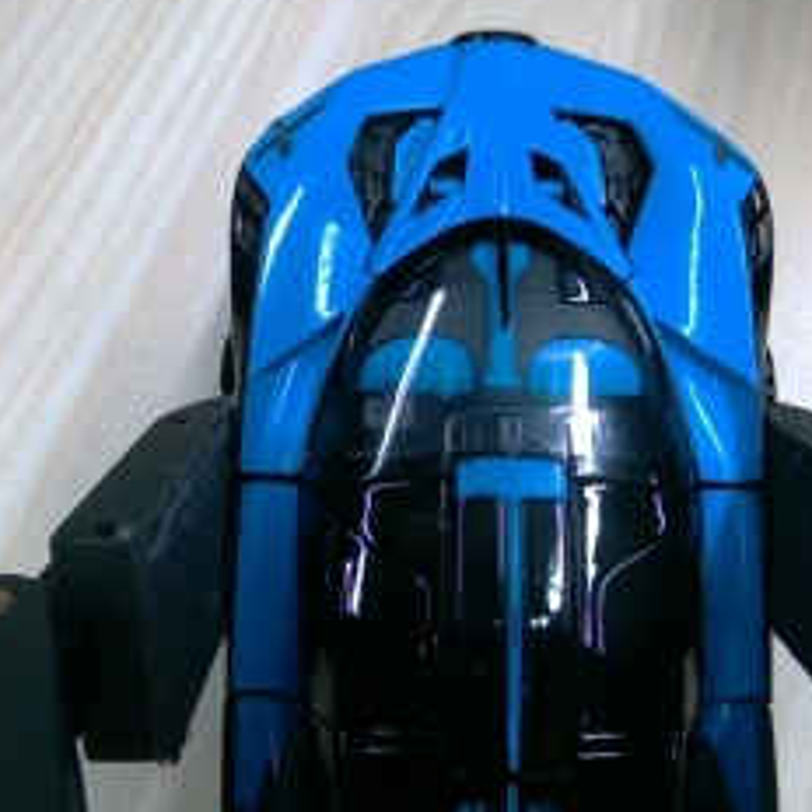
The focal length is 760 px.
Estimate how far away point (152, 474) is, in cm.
7.2
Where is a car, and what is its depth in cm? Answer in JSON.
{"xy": [498, 365], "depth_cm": 8.1}
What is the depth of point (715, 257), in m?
0.09
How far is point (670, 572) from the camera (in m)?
0.08
